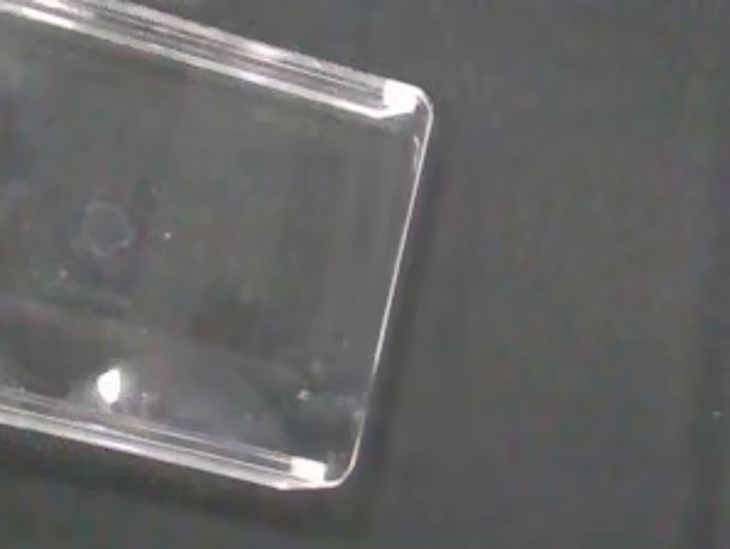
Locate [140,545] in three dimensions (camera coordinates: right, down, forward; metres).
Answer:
(-0.043, 0.053, 0.298)

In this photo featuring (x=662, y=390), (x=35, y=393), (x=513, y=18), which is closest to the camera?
(x=35, y=393)

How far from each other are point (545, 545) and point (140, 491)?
3.30 inches

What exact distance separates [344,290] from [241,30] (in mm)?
66

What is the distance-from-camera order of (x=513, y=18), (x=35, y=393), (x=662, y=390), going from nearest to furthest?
(x=35, y=393)
(x=662, y=390)
(x=513, y=18)

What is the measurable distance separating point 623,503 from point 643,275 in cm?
5.5

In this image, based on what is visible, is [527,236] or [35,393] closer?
[35,393]

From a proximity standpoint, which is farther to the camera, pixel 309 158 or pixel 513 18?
pixel 513 18

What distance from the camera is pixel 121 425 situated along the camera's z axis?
30.6 centimetres

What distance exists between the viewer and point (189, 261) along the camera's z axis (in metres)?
0.321

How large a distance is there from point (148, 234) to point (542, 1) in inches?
4.50

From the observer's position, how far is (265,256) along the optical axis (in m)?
0.324

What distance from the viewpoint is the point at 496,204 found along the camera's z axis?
0.341 m

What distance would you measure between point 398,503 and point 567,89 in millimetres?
111

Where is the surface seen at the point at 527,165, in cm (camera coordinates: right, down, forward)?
(3.8, -2.5, 34.6)

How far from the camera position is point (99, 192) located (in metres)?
0.323

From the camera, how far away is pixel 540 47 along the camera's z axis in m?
0.359

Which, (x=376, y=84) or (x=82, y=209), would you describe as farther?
(x=376, y=84)

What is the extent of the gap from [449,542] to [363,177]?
0.084 metres

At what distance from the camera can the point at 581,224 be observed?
343mm

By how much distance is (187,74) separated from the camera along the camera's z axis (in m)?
0.337

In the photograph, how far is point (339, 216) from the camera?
0.331 meters

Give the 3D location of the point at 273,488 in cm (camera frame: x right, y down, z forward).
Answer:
(-1.9, 4.4, 30.7)
